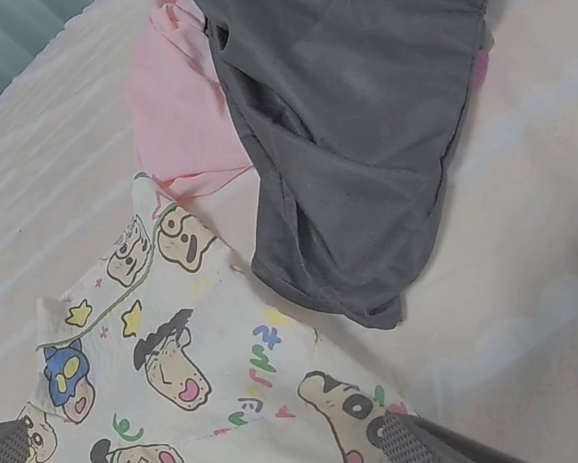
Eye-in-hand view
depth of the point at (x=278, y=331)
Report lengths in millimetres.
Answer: 142 mm
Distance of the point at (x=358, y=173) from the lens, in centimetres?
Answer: 15.0 cm
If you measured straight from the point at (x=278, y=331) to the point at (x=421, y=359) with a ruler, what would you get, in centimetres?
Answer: 5.7 cm
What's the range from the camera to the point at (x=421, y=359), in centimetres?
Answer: 14.3 cm
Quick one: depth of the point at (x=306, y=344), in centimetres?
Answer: 13.8 cm
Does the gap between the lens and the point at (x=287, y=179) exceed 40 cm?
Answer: no
